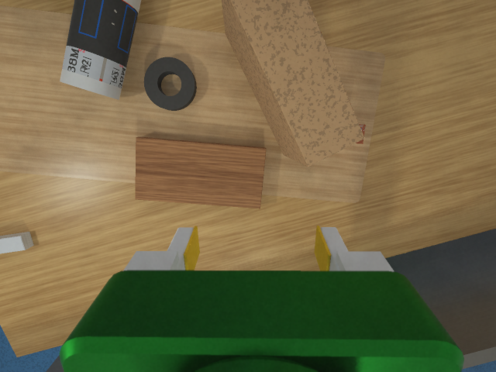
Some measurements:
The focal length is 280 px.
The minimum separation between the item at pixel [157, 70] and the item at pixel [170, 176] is 4.1 cm.
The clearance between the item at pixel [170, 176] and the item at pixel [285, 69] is 2.0 cm.
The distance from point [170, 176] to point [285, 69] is 22.0 cm.
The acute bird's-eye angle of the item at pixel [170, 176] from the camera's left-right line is 5 deg.
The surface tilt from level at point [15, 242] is 0 deg.
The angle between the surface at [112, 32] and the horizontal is 44 deg.
